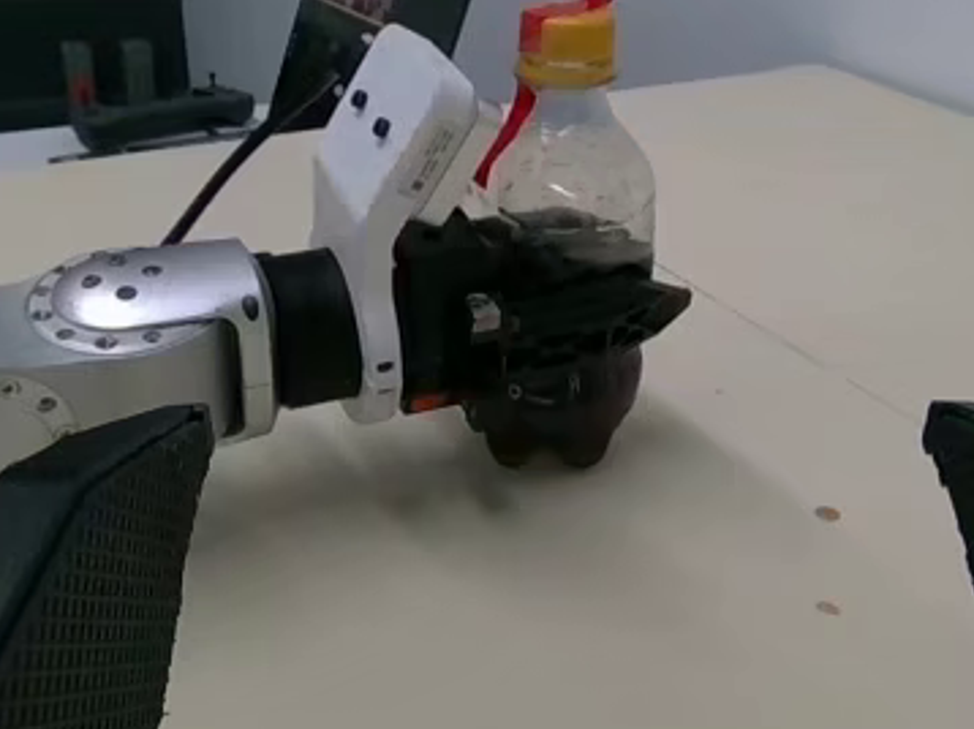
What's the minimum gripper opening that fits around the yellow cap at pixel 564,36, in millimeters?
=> 33 mm.
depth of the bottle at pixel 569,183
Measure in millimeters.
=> 370 mm.
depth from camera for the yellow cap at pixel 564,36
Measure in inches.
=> 14.1 in.
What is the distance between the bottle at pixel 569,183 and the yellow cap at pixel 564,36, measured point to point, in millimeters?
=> 49 mm.
